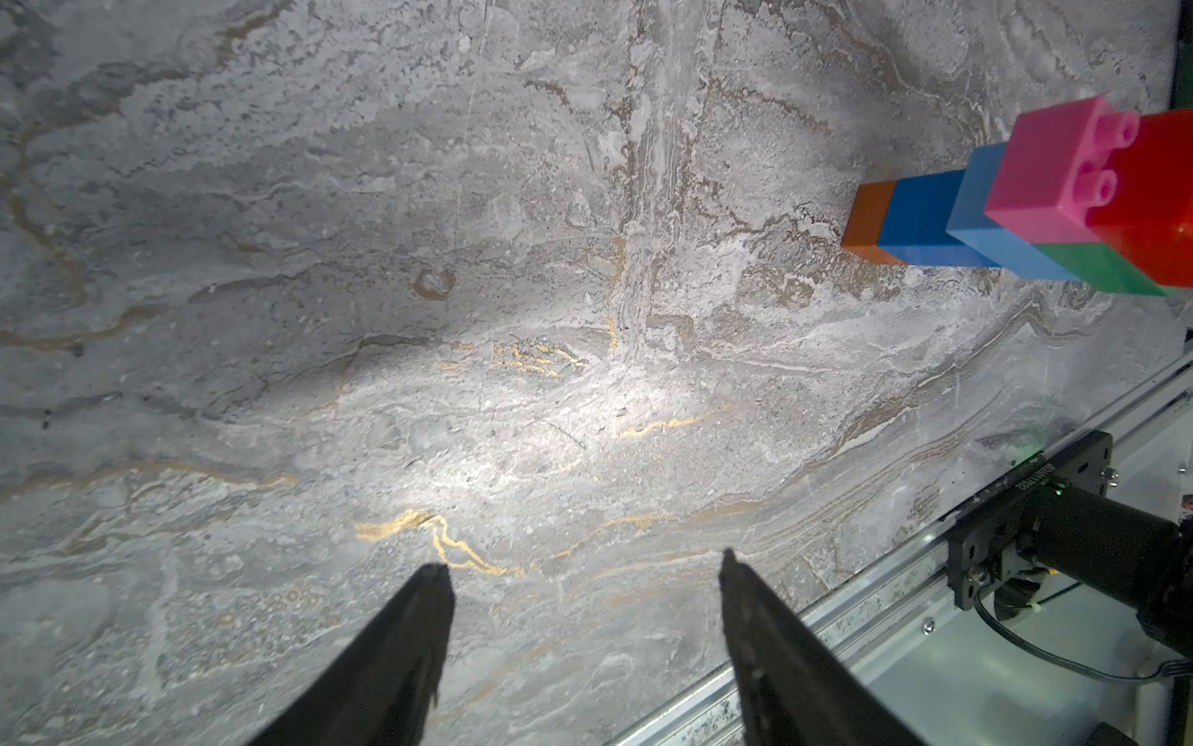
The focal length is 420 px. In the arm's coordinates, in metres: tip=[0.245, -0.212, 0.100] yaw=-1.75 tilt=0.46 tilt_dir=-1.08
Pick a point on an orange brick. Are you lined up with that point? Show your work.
Orange brick: at (872, 200)
Going straight down, the gripper lands at: (511, 442)
Offset right in the image ≈ 0.180 m
Offset up in the image ≈ 0.098 m
Image right, in the arm's axes = (cos(yaw), sin(yaw)) = (cos(-1.75), sin(-1.75)) = (-0.178, -0.984)
Image up, in the arm's axes = (-sin(yaw), cos(yaw)) = (0.984, -0.178)
Move = offset right × image right + offset up × image up = 0.180 × (-0.178, -0.984) + 0.098 × (0.984, -0.178) = (0.064, -0.195) m
New position = tip + move = (0.245, -0.212) + (0.064, -0.195) = (0.309, -0.407) m
Length of the move = √(0.064² + (-0.195)²) = 0.205 m
Lined up (within 0.02 m)? 0.205 ≥ 0.02, so no
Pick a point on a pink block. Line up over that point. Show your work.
Pink block: at (1054, 179)
Going straight down, the gripper lands at: (511, 442)
Offset right in the image ≈ 0.149 m
Offset up in the image ≈ 0.091 m
Image right, in the arm's axes = (cos(yaw), sin(yaw)) = (cos(-1.75), sin(-1.75)) = (-0.178, -0.984)
Image up, in the arm's axes = (-sin(yaw), cos(yaw)) = (0.984, -0.178)
Move = offset right × image right + offset up × image up = 0.149 × (-0.178, -0.984) + 0.091 × (0.984, -0.178) = (0.063, -0.163) m
New position = tip + move = (0.245, -0.212) + (0.063, -0.163) = (0.308, -0.375) m
Length of the move = √(0.063² + (-0.163)²) = 0.175 m
Lined up before the move (within 0.02 m)? 0.175 ≥ 0.02, so no
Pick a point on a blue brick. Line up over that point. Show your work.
Blue brick: at (913, 237)
Going straight down, the gripper lands at: (511, 442)
Offset right in the image ≈ 0.177 m
Offset up in the image ≈ 0.080 m
Image right, in the arm's axes = (cos(yaw), sin(yaw)) = (cos(-1.75), sin(-1.75)) = (-0.178, -0.984)
Image up, in the arm's axes = (-sin(yaw), cos(yaw)) = (0.984, -0.178)
Move = offset right × image right + offset up × image up = 0.177 × (-0.178, -0.984) + 0.080 × (0.984, -0.178) = (0.047, -0.188) m
New position = tip + move = (0.245, -0.212) + (0.047, -0.188) = (0.292, -0.400) m
Length of the move = √(0.047² + (-0.188)²) = 0.194 m
Lined up before the move (within 0.02 m)? 0.194 ≥ 0.02, so no
